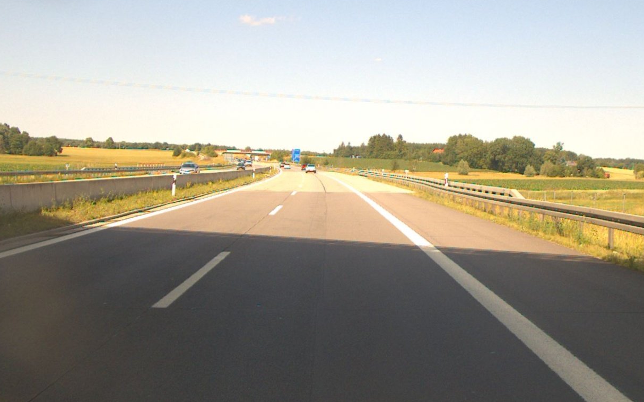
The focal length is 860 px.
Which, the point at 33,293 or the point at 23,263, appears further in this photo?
the point at 23,263

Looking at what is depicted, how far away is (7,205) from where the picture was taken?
2088cm

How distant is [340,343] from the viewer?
7524 mm

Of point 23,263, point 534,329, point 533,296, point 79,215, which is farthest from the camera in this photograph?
point 79,215

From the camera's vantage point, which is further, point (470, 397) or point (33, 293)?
point (33, 293)

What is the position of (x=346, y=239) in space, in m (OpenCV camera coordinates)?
(0.51, 0.77, 18.01)

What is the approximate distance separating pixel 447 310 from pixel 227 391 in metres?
3.93

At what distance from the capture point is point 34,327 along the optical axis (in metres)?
8.22

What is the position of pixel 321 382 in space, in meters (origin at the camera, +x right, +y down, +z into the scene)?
(0.00, 1.22, 6.11)

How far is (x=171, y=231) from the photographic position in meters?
19.9

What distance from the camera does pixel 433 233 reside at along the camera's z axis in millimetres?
19836

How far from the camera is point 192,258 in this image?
47.3 feet

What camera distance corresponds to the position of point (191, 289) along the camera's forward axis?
423 inches

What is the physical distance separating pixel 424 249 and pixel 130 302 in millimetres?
7494

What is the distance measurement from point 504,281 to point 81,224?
13861 millimetres

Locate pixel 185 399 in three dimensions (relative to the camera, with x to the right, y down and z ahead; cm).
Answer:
(-89, 124, 570)

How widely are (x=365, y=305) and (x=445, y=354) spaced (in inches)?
106

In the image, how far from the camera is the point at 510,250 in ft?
52.3

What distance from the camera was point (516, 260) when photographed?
46.8 feet

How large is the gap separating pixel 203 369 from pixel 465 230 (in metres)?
14.9

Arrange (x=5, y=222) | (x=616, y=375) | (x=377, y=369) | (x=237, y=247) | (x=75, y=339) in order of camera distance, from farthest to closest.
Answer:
(x=5, y=222) → (x=237, y=247) → (x=75, y=339) → (x=377, y=369) → (x=616, y=375)

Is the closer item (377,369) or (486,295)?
(377,369)

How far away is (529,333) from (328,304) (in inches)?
99.6
